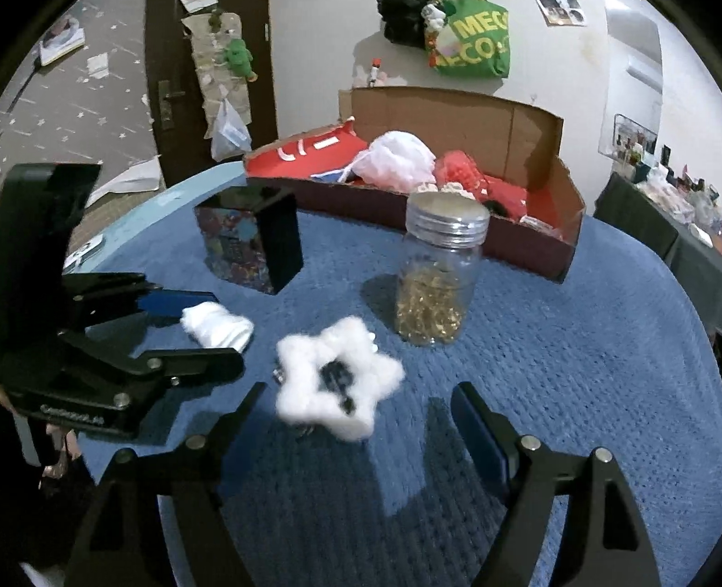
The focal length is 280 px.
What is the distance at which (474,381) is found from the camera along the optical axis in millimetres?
136

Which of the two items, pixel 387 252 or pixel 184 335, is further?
pixel 387 252

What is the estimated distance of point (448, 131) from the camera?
1.268 ft

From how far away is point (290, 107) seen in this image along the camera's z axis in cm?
138.7

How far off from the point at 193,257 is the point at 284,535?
0.25m

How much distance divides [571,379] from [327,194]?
25.2 centimetres

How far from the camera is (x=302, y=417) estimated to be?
11.1 cm

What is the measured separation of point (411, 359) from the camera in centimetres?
14.9

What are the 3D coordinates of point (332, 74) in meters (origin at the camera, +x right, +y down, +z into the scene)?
(-0.150, -1.169, 1.149)

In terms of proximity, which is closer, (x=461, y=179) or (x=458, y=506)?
(x=458, y=506)

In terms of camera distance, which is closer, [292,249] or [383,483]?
[383,483]

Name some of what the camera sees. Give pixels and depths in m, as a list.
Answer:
- star (333, 383): 0.129 m
- cloth (219, 325): 0.143 m

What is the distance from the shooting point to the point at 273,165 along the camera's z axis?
338mm

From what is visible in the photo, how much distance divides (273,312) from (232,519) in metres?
0.13

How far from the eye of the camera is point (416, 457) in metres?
0.11

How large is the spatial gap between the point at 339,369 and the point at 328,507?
0.220ft

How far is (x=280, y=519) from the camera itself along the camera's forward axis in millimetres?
84

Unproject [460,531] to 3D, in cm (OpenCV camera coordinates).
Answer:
(4.1, 9.5, 7.7)
